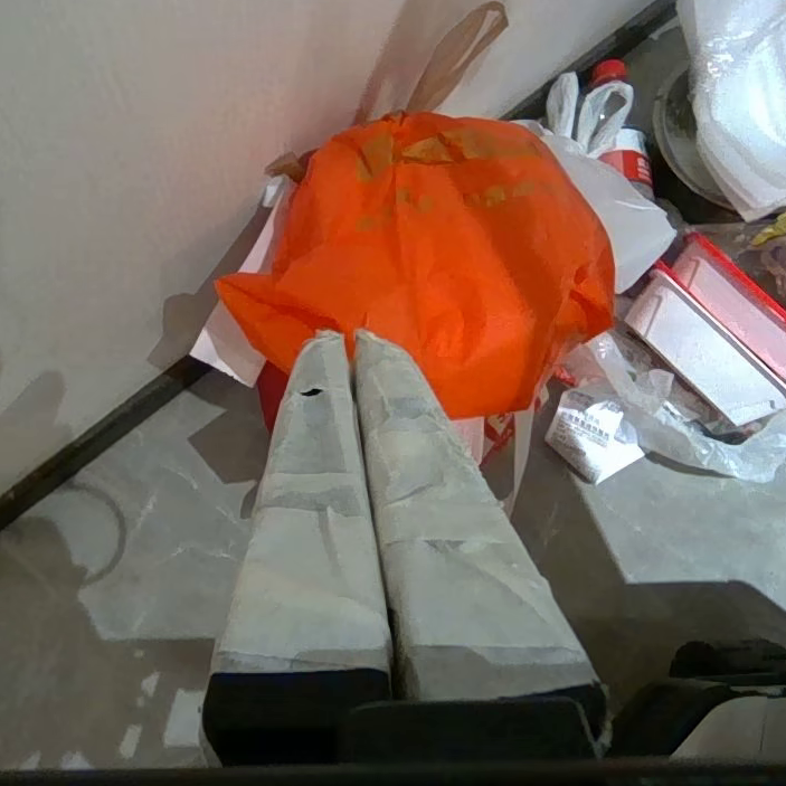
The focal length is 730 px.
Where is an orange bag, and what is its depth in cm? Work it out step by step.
Position in the image: (441, 251)
Edges: (311, 160), (540, 383)
Span in the image = √((540 - 311)² + (383 - 160)²) = 320 px
True span ≈ 19.4 cm
Depth = focal length × true span / span in the image = 730 × 19.4 / 320 = 44.3 cm
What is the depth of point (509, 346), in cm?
40.0
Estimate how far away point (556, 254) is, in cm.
40.9
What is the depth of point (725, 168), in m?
0.642
